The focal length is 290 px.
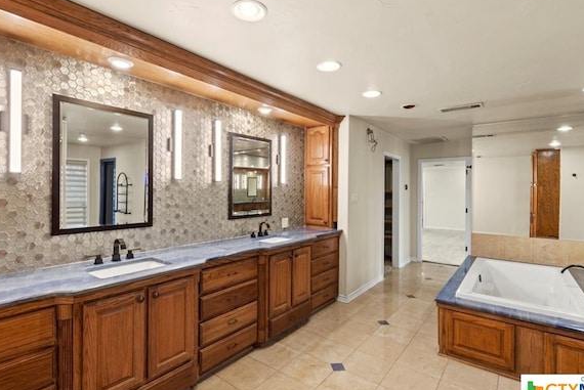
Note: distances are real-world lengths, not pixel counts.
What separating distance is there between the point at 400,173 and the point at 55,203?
510cm

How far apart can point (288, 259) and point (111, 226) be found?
63.4 inches

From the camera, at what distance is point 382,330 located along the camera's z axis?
318cm

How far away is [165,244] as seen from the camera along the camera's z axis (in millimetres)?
2539

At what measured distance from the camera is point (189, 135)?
106 inches

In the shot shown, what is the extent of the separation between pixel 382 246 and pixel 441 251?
3.17 metres

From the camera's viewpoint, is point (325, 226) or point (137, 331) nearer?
point (137, 331)

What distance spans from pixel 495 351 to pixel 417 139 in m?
3.82

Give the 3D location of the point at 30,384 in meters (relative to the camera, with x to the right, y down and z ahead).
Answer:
(-1.28, 0.93, 1.43)

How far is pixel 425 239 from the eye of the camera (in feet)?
29.3

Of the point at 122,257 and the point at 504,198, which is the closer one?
the point at 122,257

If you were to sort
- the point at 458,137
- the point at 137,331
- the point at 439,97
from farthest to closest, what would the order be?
the point at 458,137 > the point at 439,97 > the point at 137,331

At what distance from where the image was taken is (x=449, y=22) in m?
1.64

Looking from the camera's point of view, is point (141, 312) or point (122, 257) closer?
point (141, 312)

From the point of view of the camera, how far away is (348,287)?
396cm

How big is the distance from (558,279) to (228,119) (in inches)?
153

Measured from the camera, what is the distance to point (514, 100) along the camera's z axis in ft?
10.1

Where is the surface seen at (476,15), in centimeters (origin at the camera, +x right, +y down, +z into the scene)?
(99, -97, 158)

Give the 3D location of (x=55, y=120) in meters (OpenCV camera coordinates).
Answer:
(-1.57, -0.50, 1.89)

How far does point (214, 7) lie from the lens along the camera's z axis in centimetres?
151

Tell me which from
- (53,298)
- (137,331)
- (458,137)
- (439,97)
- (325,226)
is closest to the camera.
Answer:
(53,298)

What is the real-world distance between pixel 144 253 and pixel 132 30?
1.63 meters

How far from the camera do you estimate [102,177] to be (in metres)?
2.21
